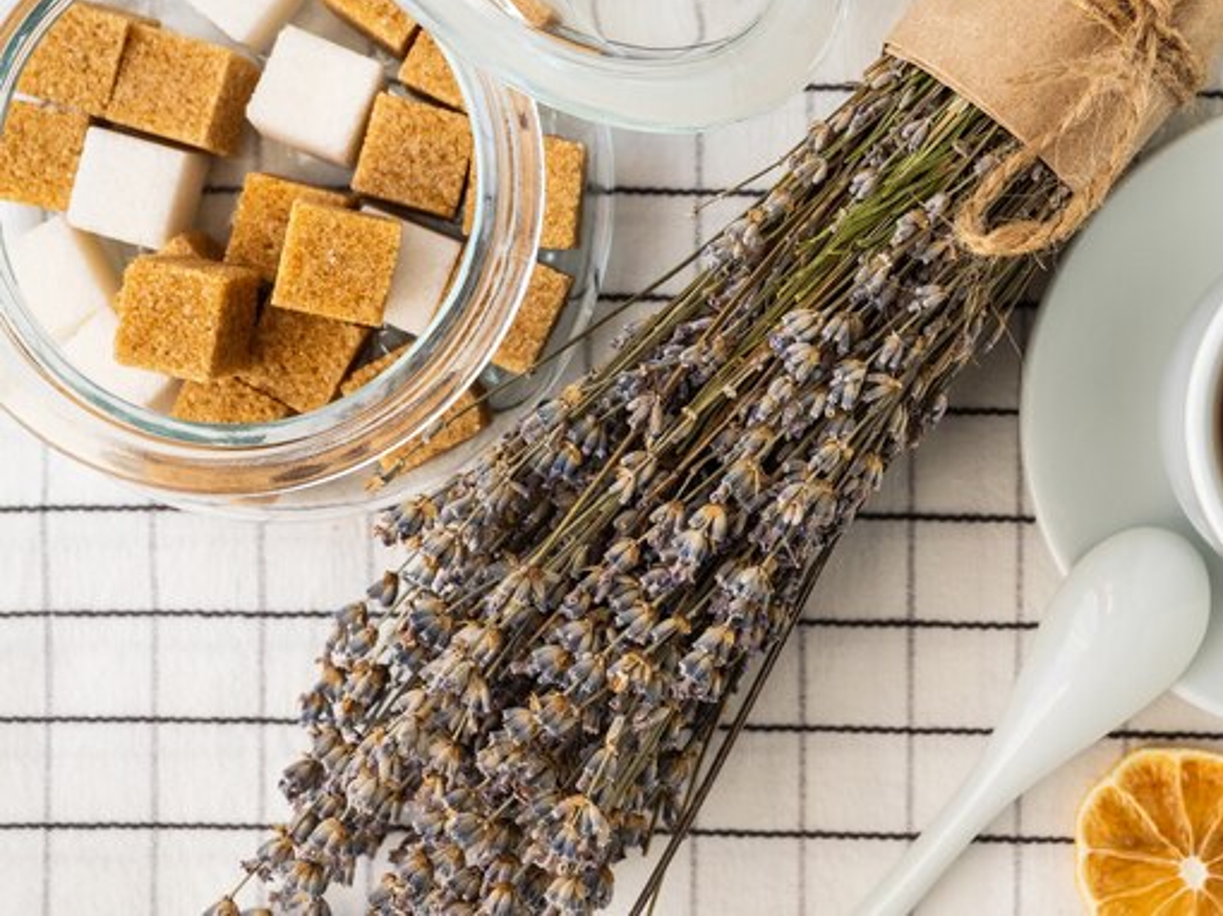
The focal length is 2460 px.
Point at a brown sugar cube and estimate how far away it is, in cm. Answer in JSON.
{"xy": [183, 89], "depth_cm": 36.9}
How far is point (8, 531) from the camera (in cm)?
39.2
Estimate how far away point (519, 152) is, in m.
0.36
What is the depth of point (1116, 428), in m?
0.37
